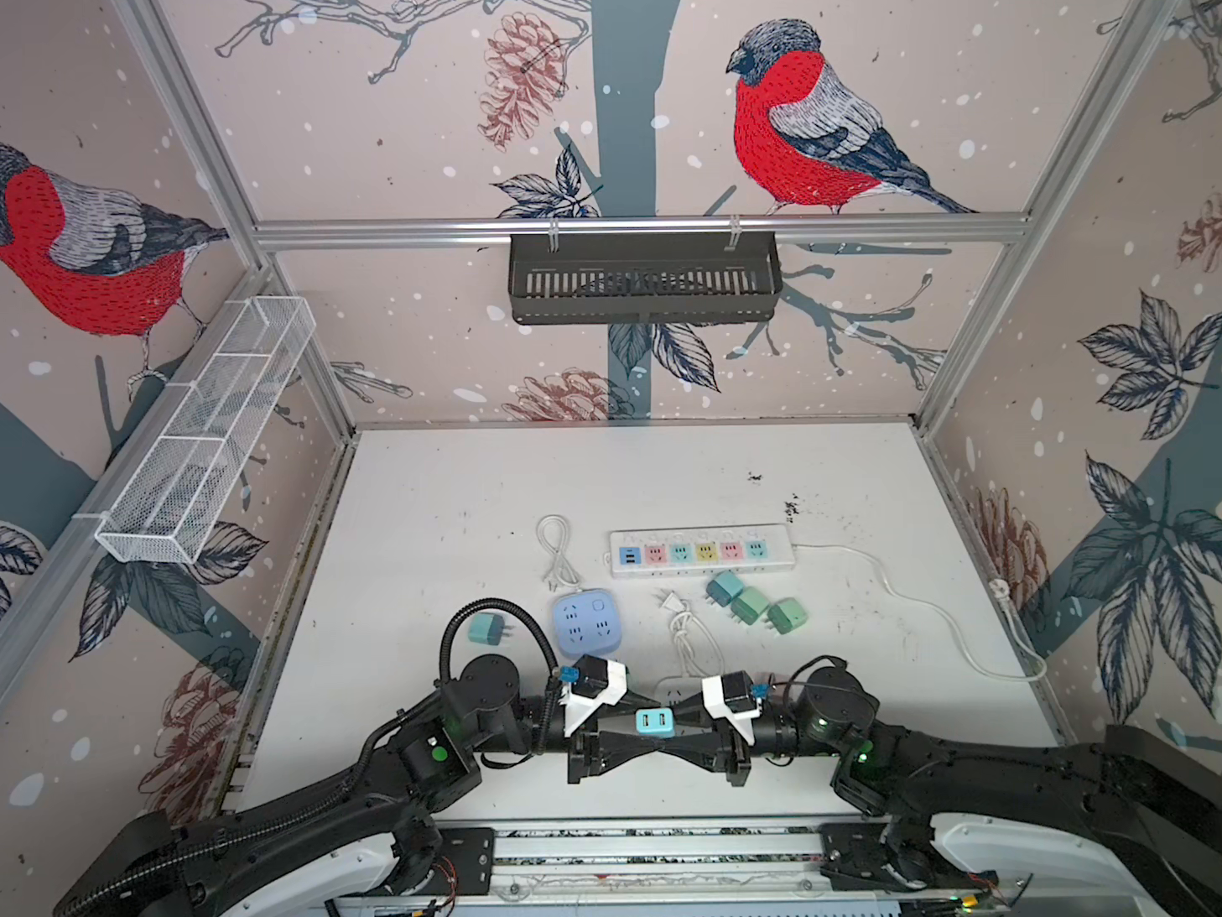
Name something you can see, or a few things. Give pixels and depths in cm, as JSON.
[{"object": "white cable of blue cube", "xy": [553, 530], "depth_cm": 106.5}, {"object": "aluminium front rail", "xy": [602, 863], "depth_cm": 76.1}, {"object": "dark teal charger plug", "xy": [726, 586], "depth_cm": 96.9}, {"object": "white multicolour power strip", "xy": [704, 551], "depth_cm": 100.6}]
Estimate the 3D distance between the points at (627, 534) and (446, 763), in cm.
50.9
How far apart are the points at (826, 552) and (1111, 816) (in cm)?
61.3
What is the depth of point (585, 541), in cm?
103.9
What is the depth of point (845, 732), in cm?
60.3
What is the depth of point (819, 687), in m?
0.608
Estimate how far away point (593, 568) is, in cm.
101.8
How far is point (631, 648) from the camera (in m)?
0.929
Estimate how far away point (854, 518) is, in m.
1.087
